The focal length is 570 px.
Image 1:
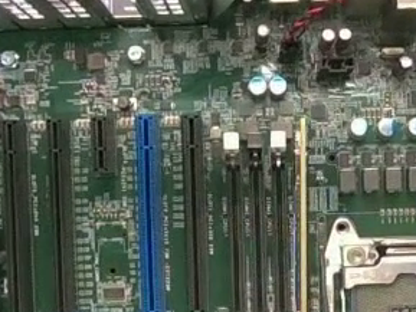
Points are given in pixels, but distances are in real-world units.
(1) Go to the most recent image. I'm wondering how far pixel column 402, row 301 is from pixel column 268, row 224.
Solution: 3 in
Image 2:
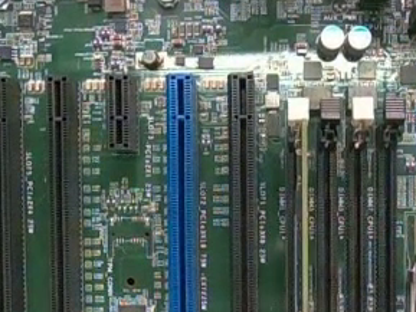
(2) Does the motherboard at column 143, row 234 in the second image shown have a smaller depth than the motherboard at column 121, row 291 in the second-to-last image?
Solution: Yes
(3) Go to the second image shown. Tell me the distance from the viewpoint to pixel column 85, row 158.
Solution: 8 in
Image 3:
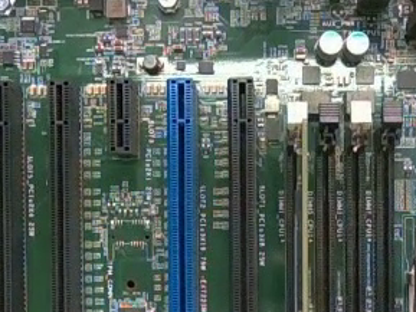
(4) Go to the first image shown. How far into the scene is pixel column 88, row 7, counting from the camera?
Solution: 10 in
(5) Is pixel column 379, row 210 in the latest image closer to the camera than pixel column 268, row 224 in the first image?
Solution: Yes
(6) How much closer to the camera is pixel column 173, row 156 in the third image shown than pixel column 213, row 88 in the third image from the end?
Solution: 3 in
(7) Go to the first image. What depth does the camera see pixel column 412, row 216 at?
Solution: 10 in
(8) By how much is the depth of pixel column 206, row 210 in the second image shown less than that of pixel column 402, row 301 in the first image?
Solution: 2 in
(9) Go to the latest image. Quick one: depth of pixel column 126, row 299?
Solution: 8 in
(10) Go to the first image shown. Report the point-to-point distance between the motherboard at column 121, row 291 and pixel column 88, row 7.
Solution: 5 in
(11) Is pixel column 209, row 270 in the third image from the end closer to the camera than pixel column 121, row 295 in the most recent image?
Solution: No
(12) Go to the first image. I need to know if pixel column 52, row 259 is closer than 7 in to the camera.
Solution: No
